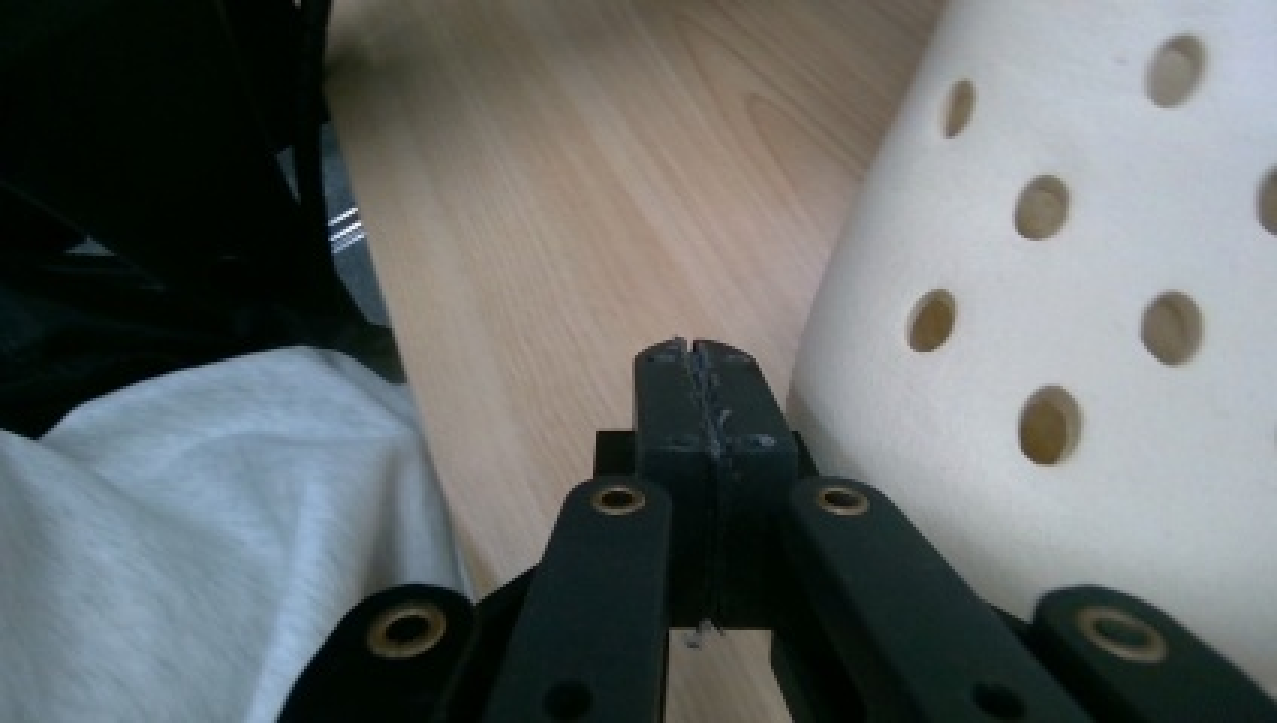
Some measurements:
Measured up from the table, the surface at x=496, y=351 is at 0 mm.
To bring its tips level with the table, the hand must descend 41 mm.
